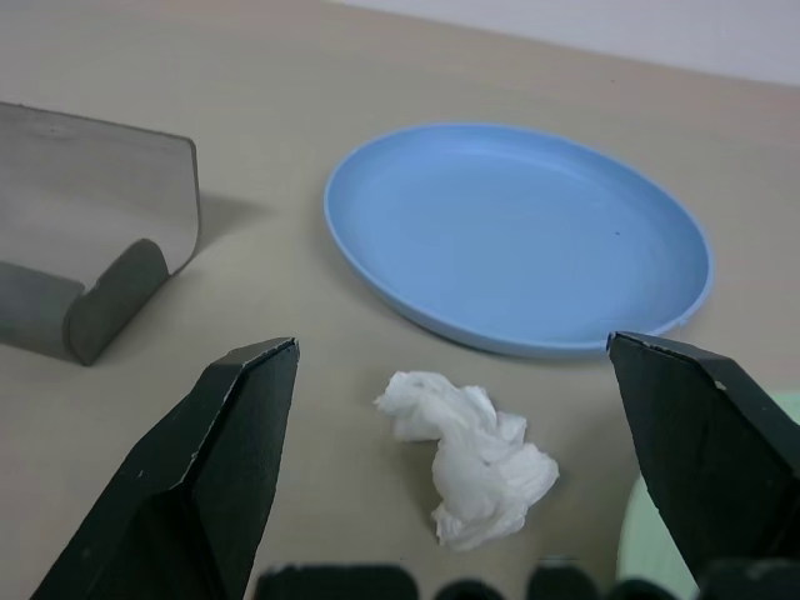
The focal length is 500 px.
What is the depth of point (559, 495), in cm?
16.4
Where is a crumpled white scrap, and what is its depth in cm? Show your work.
Position in the image: (468, 454)
Edge pixels: (437, 374), (512, 533)
Size in the image = √((512 − 437)² + (533 − 374)²) = 176 px
True size ≈ 5.1 cm
Depth = focal length × true size / size in the image = 500 × 5.1 / 176 = 14.5 cm
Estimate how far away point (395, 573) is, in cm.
5.1
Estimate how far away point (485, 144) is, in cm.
31.4
